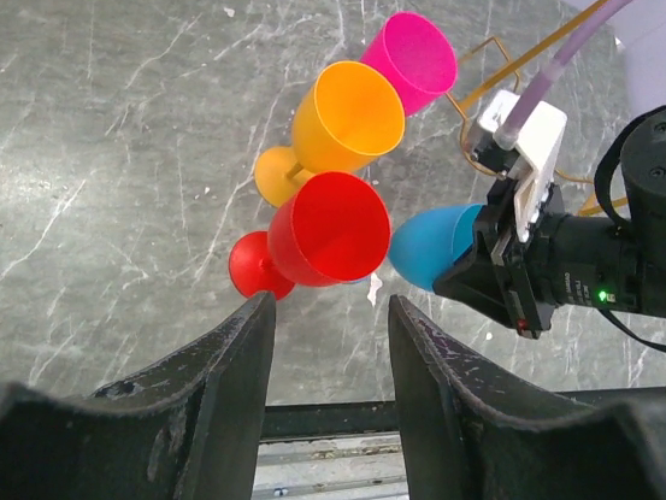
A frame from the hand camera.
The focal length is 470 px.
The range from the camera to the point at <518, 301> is 30.6 centimeters.
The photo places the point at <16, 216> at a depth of 39.5 centimeters.
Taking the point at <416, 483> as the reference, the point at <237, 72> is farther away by 41.9 centimeters.
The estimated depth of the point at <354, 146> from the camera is 44.6 centimeters.
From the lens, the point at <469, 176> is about 65.0 centimeters away.
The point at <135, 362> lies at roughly 41.2 centimeters from the camera.
